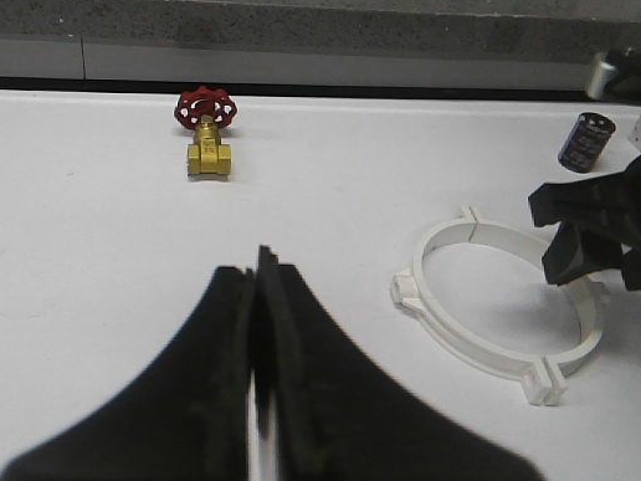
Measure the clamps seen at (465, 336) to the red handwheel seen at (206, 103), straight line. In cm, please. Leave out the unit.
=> 26.4
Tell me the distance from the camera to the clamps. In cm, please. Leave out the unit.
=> 37.4
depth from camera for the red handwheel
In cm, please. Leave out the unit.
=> 50.6
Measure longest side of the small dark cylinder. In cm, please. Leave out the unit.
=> 5.4
